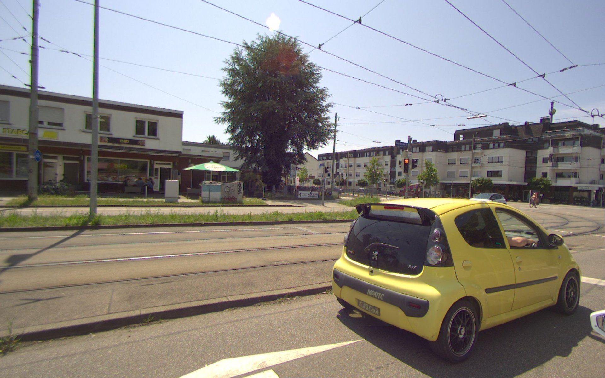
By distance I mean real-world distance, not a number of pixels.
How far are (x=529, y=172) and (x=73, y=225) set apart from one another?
74.9 metres

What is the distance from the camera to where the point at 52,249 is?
6201 millimetres

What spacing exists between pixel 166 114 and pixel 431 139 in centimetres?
6143

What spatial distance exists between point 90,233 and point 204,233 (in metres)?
2.92

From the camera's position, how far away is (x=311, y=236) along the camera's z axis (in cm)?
895

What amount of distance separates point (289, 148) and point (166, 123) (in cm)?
1395

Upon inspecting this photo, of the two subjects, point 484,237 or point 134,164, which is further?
point 134,164

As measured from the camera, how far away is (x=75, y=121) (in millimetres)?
22544

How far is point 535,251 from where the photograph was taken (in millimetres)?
3631

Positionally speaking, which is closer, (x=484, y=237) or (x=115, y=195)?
(x=484, y=237)

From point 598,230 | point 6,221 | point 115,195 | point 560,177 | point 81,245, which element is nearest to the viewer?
point 81,245

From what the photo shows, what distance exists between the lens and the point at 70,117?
22381 millimetres

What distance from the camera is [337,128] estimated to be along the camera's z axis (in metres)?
40.9

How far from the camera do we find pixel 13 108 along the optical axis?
68.4 feet

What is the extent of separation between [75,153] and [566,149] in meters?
72.8

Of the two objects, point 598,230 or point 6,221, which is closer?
point 6,221

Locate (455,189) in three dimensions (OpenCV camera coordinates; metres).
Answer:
(33.76, -0.37, 69.60)

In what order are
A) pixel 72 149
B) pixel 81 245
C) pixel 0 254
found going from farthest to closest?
pixel 72 149
pixel 81 245
pixel 0 254

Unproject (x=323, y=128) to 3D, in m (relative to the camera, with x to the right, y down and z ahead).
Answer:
(2.43, -7.75, 39.80)

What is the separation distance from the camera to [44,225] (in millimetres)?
8272

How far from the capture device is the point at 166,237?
26.2ft

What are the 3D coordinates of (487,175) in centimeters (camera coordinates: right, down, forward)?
(3763, -313, 6390)

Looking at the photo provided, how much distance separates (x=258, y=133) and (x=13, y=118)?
66.9 ft
